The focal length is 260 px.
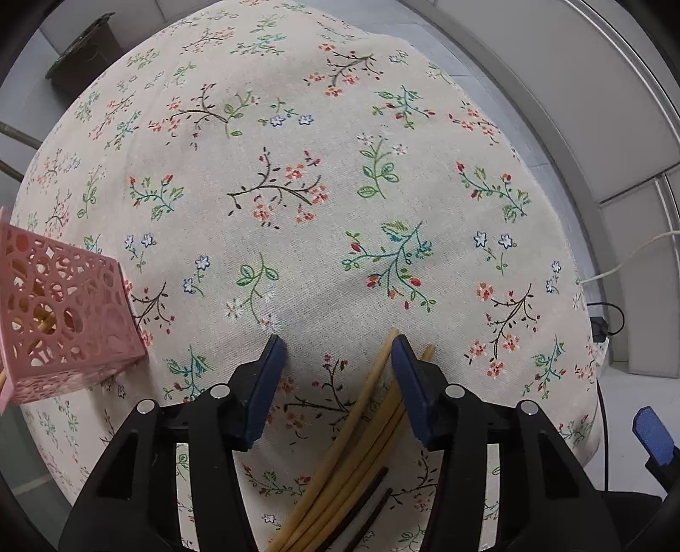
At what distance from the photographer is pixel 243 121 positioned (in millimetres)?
137

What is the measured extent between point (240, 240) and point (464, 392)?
123mm

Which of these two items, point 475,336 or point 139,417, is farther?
point 475,336

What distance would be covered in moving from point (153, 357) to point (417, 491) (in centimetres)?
17.8

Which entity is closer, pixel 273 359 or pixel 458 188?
pixel 273 359

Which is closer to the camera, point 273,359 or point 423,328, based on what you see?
point 273,359

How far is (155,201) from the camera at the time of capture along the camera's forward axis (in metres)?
0.13

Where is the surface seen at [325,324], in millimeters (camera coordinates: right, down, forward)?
(-7, 23, 125)

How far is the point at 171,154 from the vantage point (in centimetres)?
13.3

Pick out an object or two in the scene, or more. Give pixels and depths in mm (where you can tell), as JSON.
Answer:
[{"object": "pink perforated holder", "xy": [63, 323]}, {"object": "flowered tablecloth", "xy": [297, 191], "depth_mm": 133}]

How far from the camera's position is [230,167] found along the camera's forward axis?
0.443 feet

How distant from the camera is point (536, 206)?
5.24 inches

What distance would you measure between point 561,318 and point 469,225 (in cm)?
9.3

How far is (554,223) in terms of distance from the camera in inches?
5.21

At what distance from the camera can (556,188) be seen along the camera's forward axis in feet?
1.43

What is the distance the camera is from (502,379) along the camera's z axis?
0.405 feet

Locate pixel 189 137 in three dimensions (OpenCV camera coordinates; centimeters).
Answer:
(-10.0, -9.2, 13.4)

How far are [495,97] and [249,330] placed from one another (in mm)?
749
